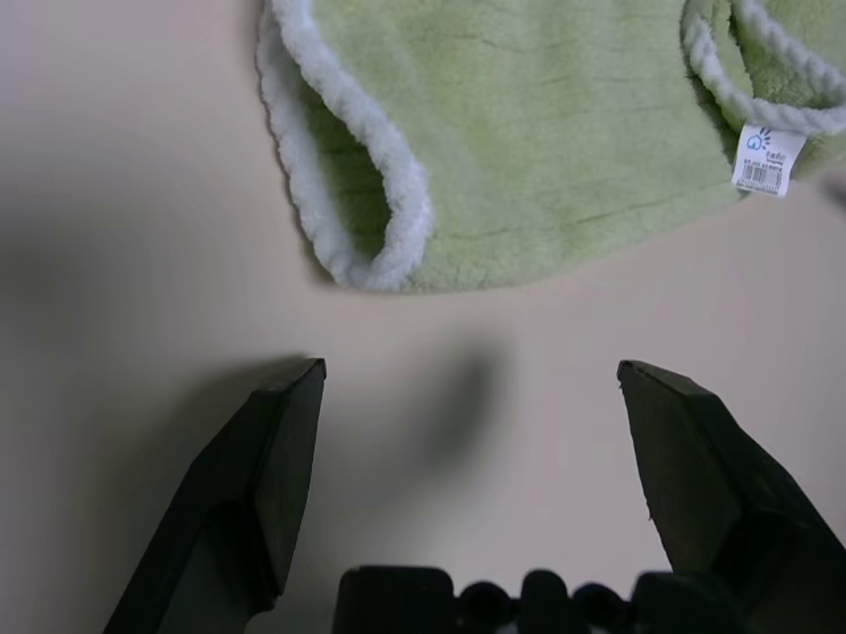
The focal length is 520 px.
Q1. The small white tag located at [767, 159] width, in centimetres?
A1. Measured across, the small white tag located at [767, 159] comes to 1.9 cm.

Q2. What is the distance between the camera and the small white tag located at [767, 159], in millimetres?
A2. The range from the camera to the small white tag located at [767, 159] is 182 mm.

